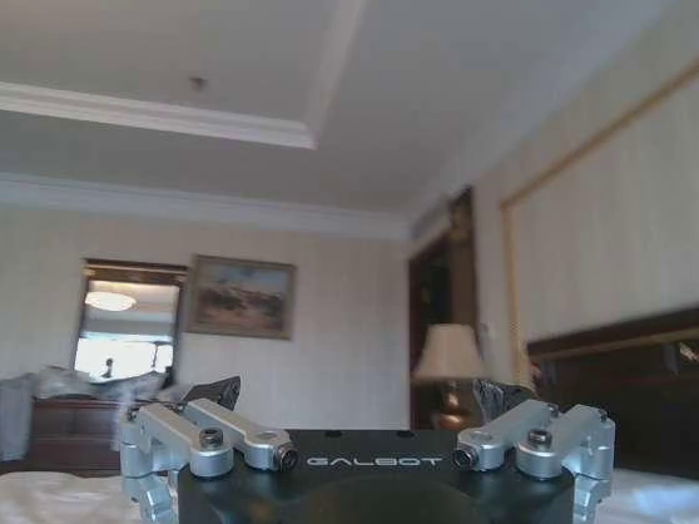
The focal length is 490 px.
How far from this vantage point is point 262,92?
290.4cm

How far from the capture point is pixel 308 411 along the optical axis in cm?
374.4

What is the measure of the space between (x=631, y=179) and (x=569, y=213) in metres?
0.359

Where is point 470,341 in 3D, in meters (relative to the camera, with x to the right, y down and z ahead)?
(0.661, 0.438, 2.699)

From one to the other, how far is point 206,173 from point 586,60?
2544 millimetres

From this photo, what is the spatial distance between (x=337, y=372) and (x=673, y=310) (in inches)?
103.32

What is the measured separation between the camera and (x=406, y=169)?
3546 millimetres

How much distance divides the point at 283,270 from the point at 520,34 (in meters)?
2.443

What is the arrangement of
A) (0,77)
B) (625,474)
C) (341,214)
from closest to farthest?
(625,474) < (0,77) < (341,214)

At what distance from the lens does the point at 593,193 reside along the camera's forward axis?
2099 mm

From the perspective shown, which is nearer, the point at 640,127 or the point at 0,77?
the point at 640,127

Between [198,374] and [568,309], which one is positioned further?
[198,374]

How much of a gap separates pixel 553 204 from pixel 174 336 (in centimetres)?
273.2

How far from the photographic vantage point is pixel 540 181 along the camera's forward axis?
2463mm

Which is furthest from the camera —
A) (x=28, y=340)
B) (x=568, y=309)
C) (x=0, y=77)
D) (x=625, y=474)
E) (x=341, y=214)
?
(x=341, y=214)

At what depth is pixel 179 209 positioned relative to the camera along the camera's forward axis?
12.895 ft

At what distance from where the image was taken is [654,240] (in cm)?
176.3

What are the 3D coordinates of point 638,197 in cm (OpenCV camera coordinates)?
(107.6, -24.0, 185.4)

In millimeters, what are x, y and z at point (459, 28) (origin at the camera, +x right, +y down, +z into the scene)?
(492, -1052, 2234)

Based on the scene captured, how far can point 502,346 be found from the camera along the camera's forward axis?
2.661m

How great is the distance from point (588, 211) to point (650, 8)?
2.557 ft

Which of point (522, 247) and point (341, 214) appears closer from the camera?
point (522, 247)

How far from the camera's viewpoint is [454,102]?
276.6 cm
